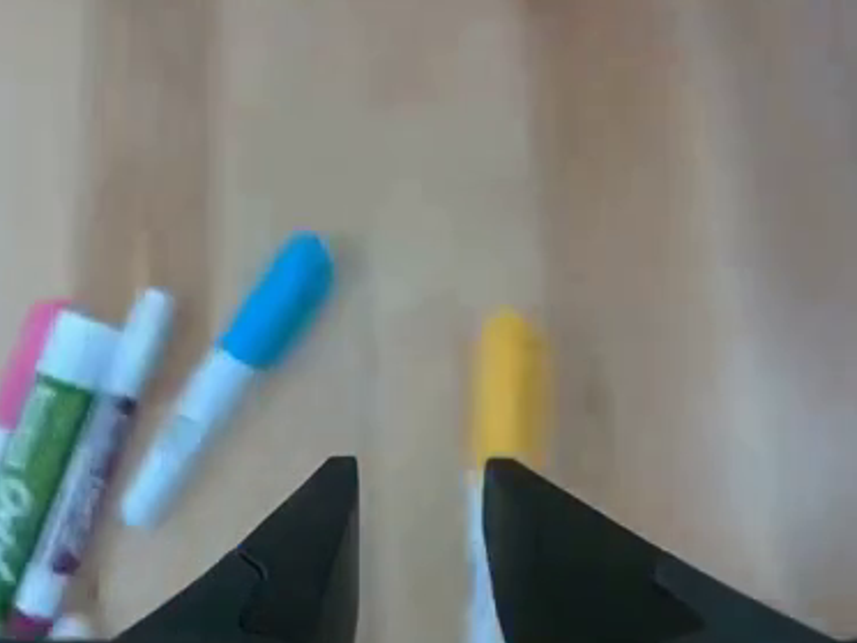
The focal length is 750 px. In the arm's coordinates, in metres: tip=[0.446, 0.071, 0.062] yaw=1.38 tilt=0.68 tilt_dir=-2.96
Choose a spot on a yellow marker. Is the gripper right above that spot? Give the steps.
Yellow marker: at (507, 392)
Going straight down, the gripper lands at: (477, 511)
Offset right in the image ≈ 0.008 m
Offset up in the image ≈ 0.025 m
Image right, in the arm's axes = (cos(yaw), sin(yaw)) = (cos(1.38), sin(1.38)) = (0.190, 0.982)
Image up, in the arm's axes = (-sin(yaw), cos(yaw)) = (-0.982, 0.190)
Move = offset right × image right + offset up × image up = 0.008 × (0.190, 0.982) + 0.025 × (-0.982, 0.190) = (-0.023, 0.013) m
Goal = tip + move = (0.446, 0.071) + (-0.023, 0.013) = (0.423, 0.084) m
Distance to move = √((-0.023)² + 0.013²) = 0.026 m
Lined up (within 0.02 m)? 0.026 ≥ 0.02, so no
